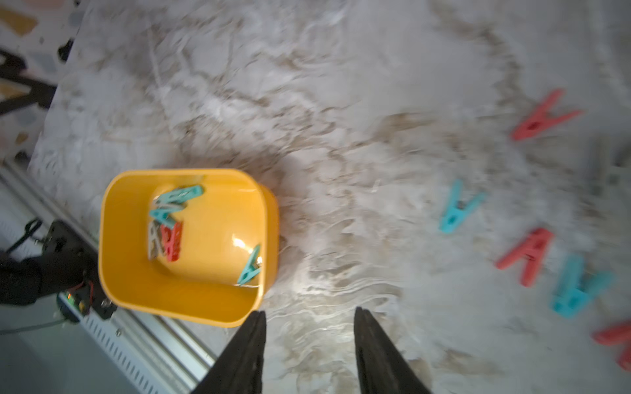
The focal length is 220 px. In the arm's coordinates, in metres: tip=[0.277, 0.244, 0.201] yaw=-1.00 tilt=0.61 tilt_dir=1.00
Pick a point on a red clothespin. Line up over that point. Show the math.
Red clothespin: at (533, 248)
Where the gripper would land: (354, 252)
Gap right in the picture ~ 0.175 m
Gap up in the picture ~ 0.014 m
Picture right, in the arm's axes = (cos(yaw), sin(yaw)) = (cos(-1.00), sin(-1.00)) = (0.540, -0.841)
Picture up, in the arm's axes = (-sin(yaw), cos(yaw)) = (0.841, 0.540)
Move = gap right * picture right + gap up * picture up = 0.175 * (0.540, -0.841) + 0.014 * (0.841, 0.540) = (0.106, -0.140) m
Target = tip + move = (0.277, 0.244) + (0.106, -0.140) = (0.383, 0.104) m
Length of the move = sqrt(0.106**2 + (-0.140)**2) = 0.176 m
Lined up to begin with (within 0.02 m)? 0.176 >= 0.02, so no
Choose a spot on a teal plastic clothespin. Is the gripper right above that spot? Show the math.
Teal plastic clothespin: at (568, 288)
Where the gripper would land: (354, 252)
Gap right in the picture ~ 0.201 m
Gap up in the picture ~ -0.021 m
Picture right, in the arm's axes = (cos(yaw), sin(yaw)) = (cos(-1.00), sin(-1.00)) = (0.540, -0.841)
Picture up, in the arm's axes = (-sin(yaw), cos(yaw)) = (0.841, 0.540)
Move = gap right * picture right + gap up * picture up = 0.201 * (0.540, -0.841) + (-0.021) * (0.841, 0.540) = (0.091, -0.180) m
Target = tip + move = (0.277, 0.244) + (0.091, -0.180) = (0.368, 0.064) m
Length of the move = sqrt(0.091**2 + (-0.180)**2) = 0.202 m
Lined up (within 0.02 m)? 0.202 >= 0.02, so no
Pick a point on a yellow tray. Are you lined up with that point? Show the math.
Yellow tray: at (189, 289)
Where the gripper would land: (354, 252)
Gap right in the picture ~ -0.228 m
Gap up in the picture ~ -0.056 m
Picture right, in the arm's axes = (cos(yaw), sin(yaw)) = (cos(-1.00), sin(-1.00)) = (0.540, -0.841)
Picture up, in the arm's axes = (-sin(yaw), cos(yaw)) = (0.841, 0.540)
Move = gap right * picture right + gap up * picture up = -0.228 * (0.540, -0.841) + (-0.056) * (0.841, 0.540) = (-0.170, 0.162) m
Target = tip + move = (0.277, 0.244) + (-0.170, 0.162) = (0.107, 0.406) m
Length of the move = sqrt((-0.170)**2 + 0.162**2) = 0.235 m
Lined up (within 0.02 m)? 0.235 >= 0.02, so no
